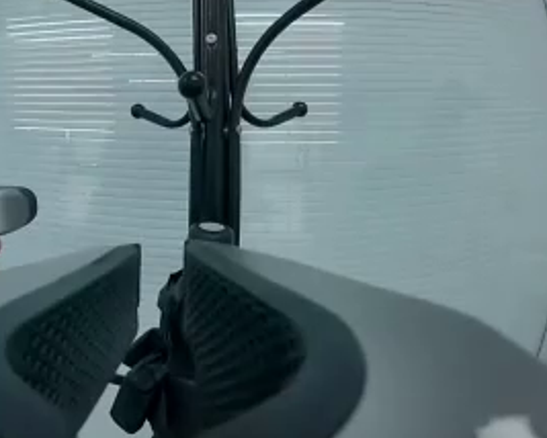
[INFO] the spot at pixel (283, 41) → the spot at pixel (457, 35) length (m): 0.520
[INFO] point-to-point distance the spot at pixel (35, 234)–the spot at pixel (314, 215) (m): 0.731
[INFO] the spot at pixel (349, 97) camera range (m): 0.750
